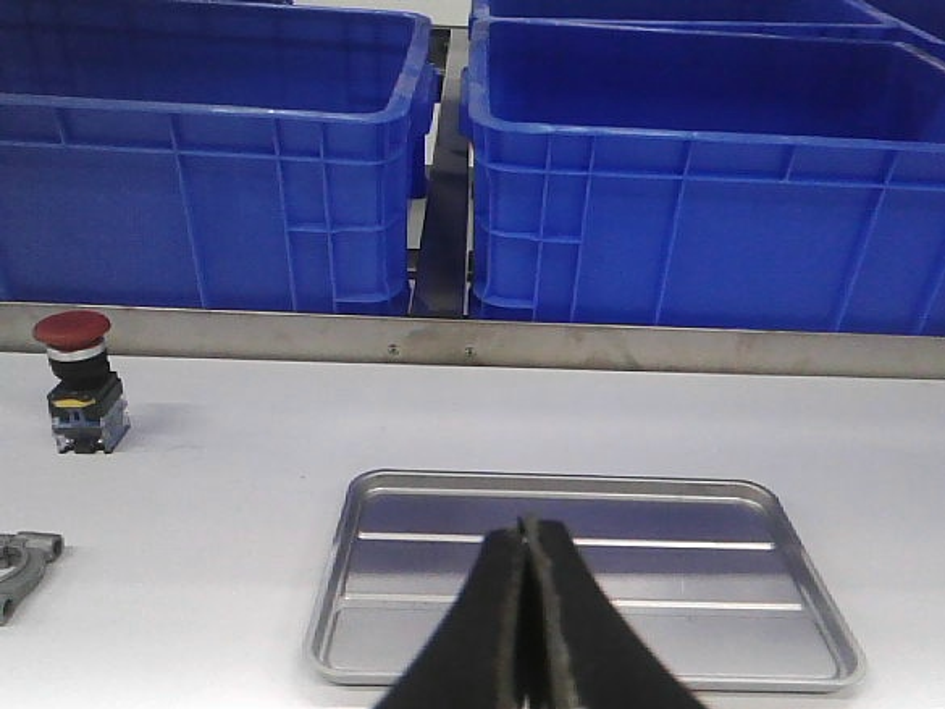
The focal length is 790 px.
1. Determine the left-right offset of the tray located at x=701, y=561 from the fingertips. Report lengths in centimetres.
Right by 9.1 centimeters
2. Project the fingertip-to-tray located at x=701, y=561 vector onto the approach axis: how long is it? Report lengths in centimetres.
24.7 centimeters
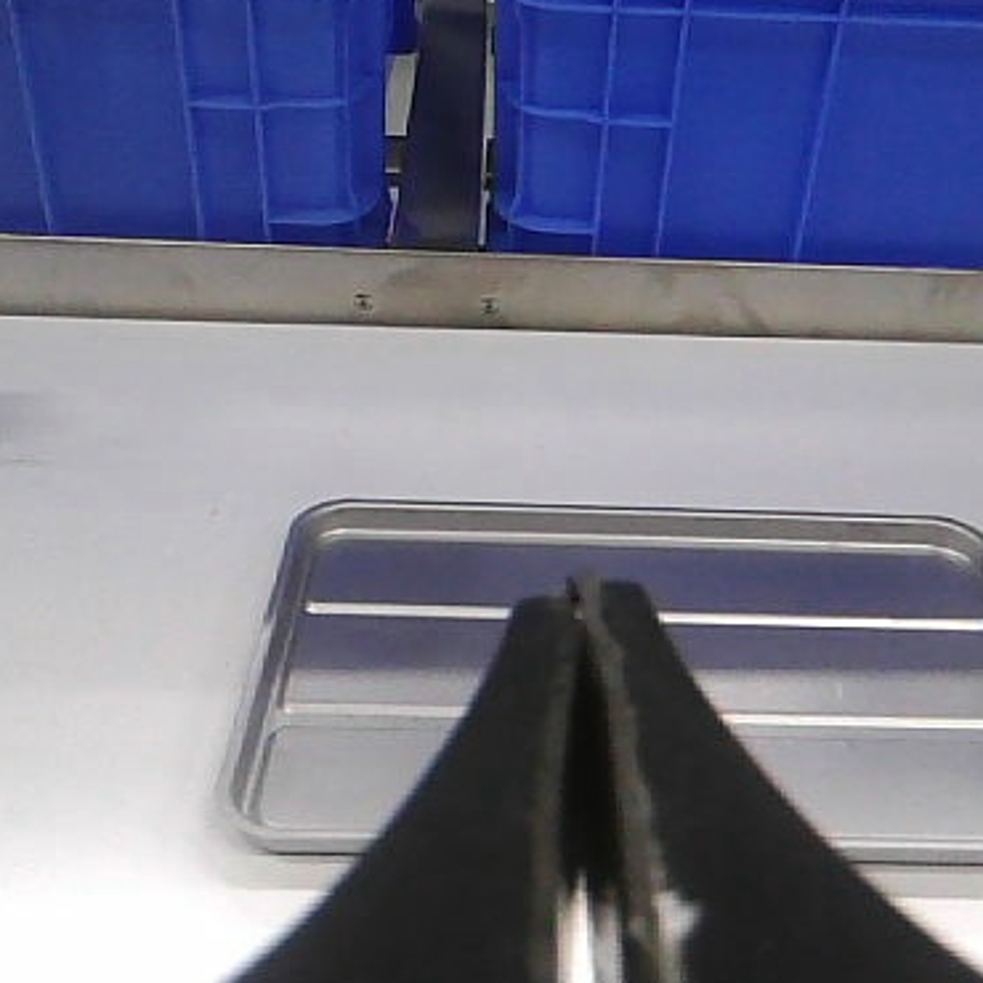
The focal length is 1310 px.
3. Determine the left-right offset of the tray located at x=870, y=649 from the fingertips. Report lengths in centimetres.
Right by 9.1 centimeters
4. Project the fingertip-to-tray vector onto the approach axis: how long is it? Report lengths in centimetres.
24.8 centimeters
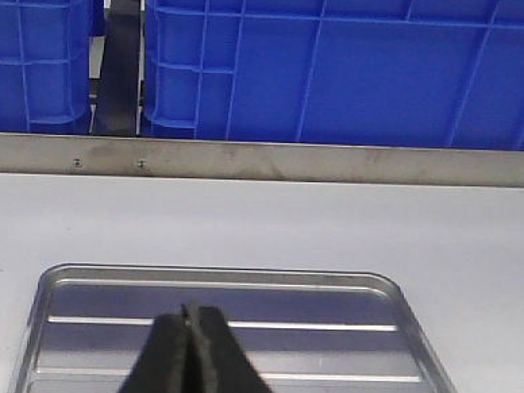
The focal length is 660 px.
5. Determine the left-right offset of the tray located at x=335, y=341 from the fingertips. Report lengths in centimetres.
Right by 9.1 centimeters
6. Project the fingertip-to-tray vector onto the approach axis: how long is it? Report lengths in centimetres.
24.6 centimeters
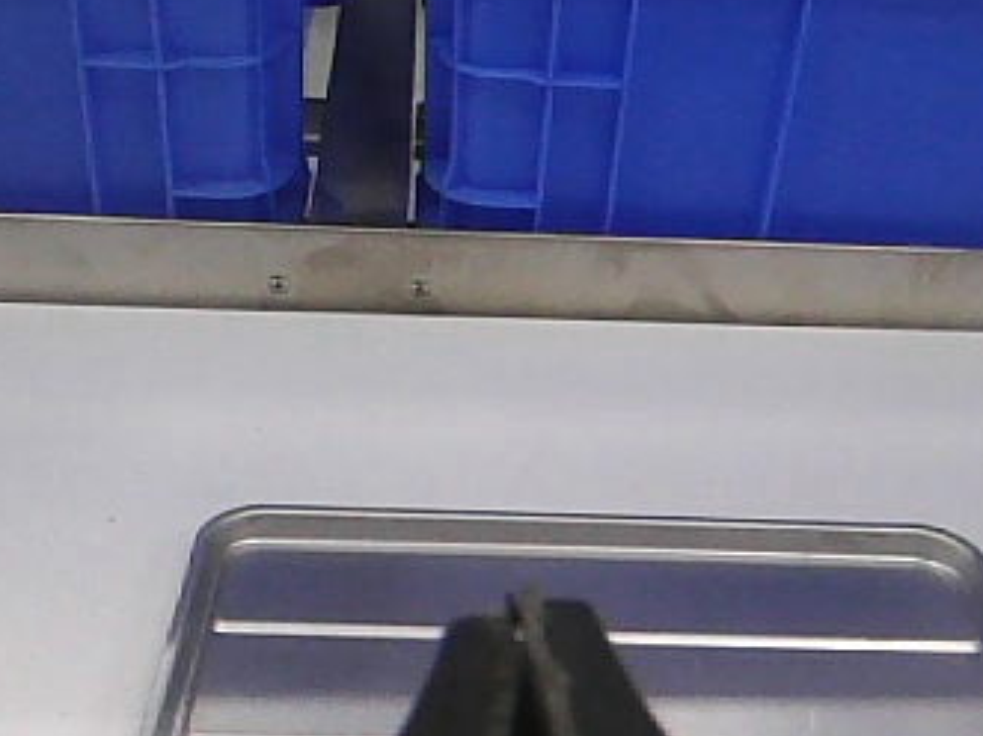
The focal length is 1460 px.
7. Determine the left-right offset of the tray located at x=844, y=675 from the fingertips. Report lengths in centimetres.
Right by 9.1 centimeters
8. Project the fingertip-to-tray vector onto the approach axis: how long is it? Report lengths in centimetres.
24.6 centimeters
